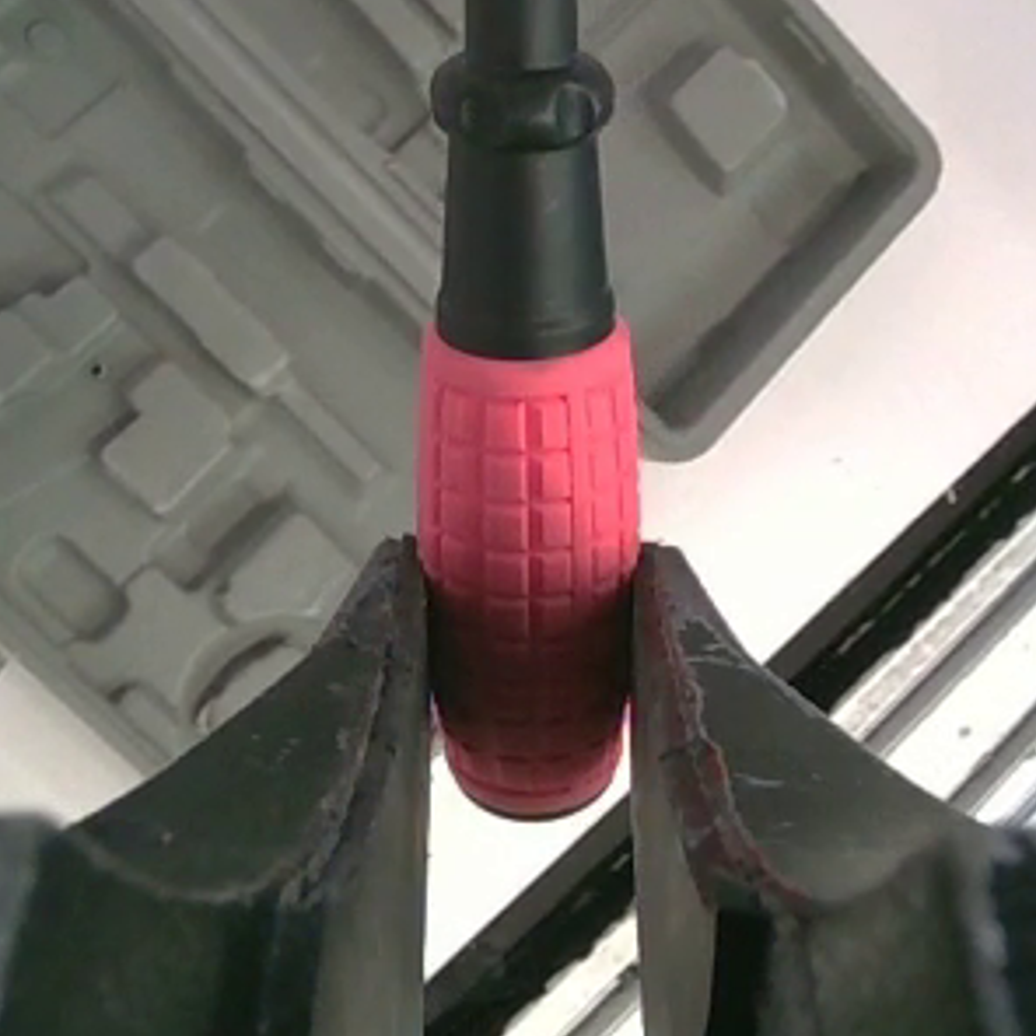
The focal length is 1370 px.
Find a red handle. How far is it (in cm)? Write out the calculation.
Pixel: (526, 439)
Edges: (425, 572), (631, 572)
Apparent span = 631 - 425 = 206 px
True span ≈ 2.0 cm
Distance = focal length × true span / apparent span = 1370 × 2.0 / 206 = 13.3 cm
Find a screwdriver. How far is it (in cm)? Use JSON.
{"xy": [526, 355], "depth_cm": 12.0}
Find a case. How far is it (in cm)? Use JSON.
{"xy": [68, 250], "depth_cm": 31.1}
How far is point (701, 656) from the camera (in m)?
0.108
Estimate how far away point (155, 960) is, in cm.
3.8
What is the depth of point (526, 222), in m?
0.116
